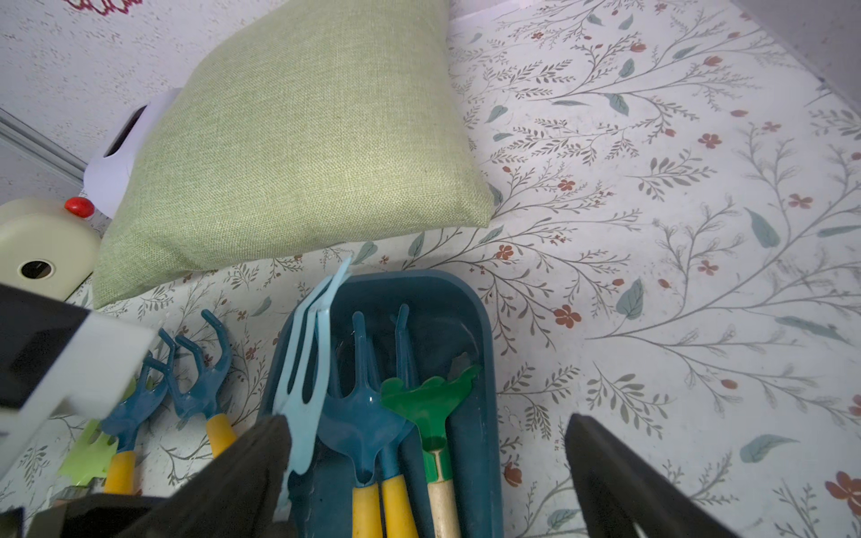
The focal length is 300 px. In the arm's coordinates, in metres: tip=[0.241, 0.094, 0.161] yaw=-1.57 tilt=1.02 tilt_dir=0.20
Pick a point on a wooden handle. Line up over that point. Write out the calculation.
Wooden handle: at (441, 490)
Spot straight below the gripper: (494, 444)
Gap right in the image ≈ -0.033 m
Gap up in the image ≈ -0.025 m
Image right, in the arm's axes = (cos(yaw), sin(yaw)) = (cos(-1.57), sin(-1.57)) = (0.001, -1.000)
Image up, in the arm's axes = (-sin(yaw), cos(yaw)) = (1.000, 0.001)
Move = gap right × image right + gap up × image up = -0.033 × (0.001, -1.000) + (-0.025) × (1.000, 0.001) = (-0.025, 0.033) m
Target = tip + move = (0.241, 0.094) + (-0.025, 0.033) = (0.216, 0.127) m
Distance to move = √((-0.025)² + 0.033²) = 0.041 m
Lined up before the move (within 0.02 m)? 0.041 ≥ 0.02, so no
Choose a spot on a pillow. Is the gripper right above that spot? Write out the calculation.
Pillow: at (306, 148)
Spot straight below the gripper: (494, 444)
Gap right in the image ≈ -0.117 m
Gap up in the image ≈ 0.198 m
Image right, in the arm's axes = (cos(yaw), sin(yaw)) = (cos(-1.57), sin(-1.57)) = (0.001, -1.000)
Image up, in the arm's axes = (-sin(yaw), cos(yaw)) = (1.000, 0.001)
Move = gap right × image right + gap up × image up = -0.117 × (0.001, -1.000) + 0.198 × (1.000, 0.001) = (0.198, 0.117) m
Target = tip + move = (0.241, 0.094) + (0.198, 0.117) = (0.439, 0.211) m
Distance to move = √(0.198² + 0.117²) = 0.230 m
Lined up (within 0.02 m)? 0.230 ≥ 0.02, so no
